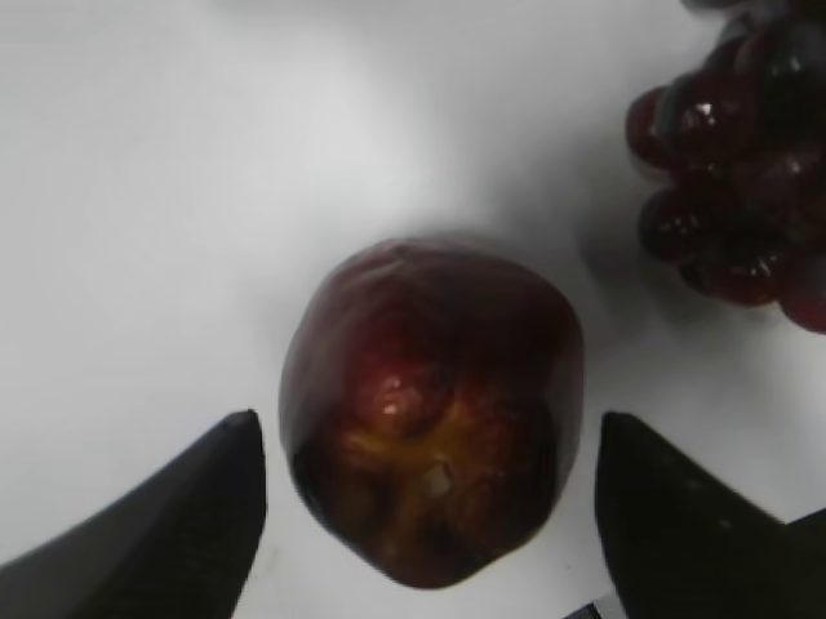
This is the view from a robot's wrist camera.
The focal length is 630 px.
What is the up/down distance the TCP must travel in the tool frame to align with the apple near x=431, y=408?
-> 1.3 centimetres up.
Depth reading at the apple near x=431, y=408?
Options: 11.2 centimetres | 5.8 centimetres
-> 11.2 centimetres
